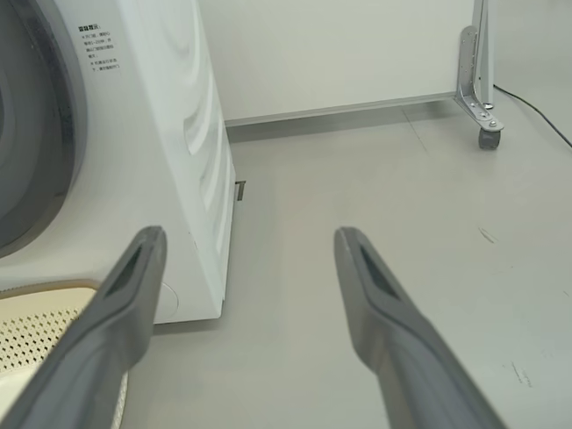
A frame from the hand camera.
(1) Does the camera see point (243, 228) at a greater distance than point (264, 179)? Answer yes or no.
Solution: no
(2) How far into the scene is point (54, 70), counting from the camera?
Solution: 38 centimetres
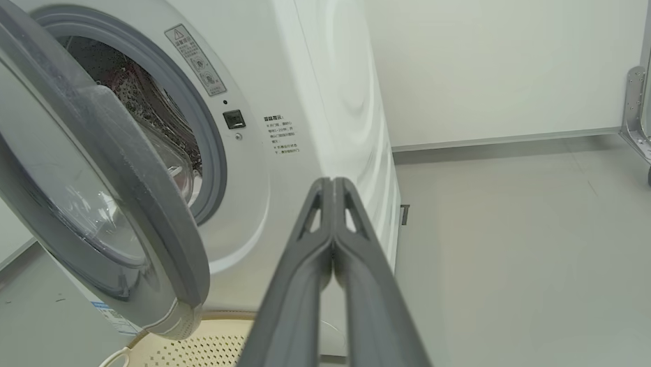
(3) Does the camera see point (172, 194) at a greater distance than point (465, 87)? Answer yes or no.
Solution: no
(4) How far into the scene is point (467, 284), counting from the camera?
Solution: 67 centimetres
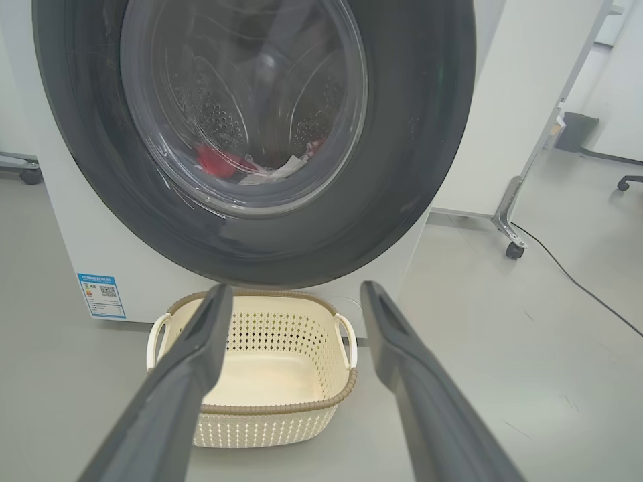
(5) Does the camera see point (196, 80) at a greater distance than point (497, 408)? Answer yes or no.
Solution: no
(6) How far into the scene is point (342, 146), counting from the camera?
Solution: 47 centimetres
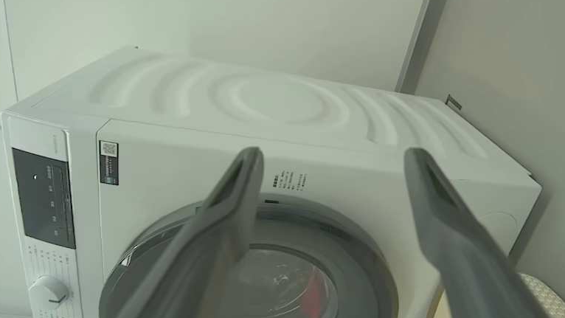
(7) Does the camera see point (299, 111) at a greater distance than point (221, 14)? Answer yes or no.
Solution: no
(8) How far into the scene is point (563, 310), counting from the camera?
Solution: 48 centimetres
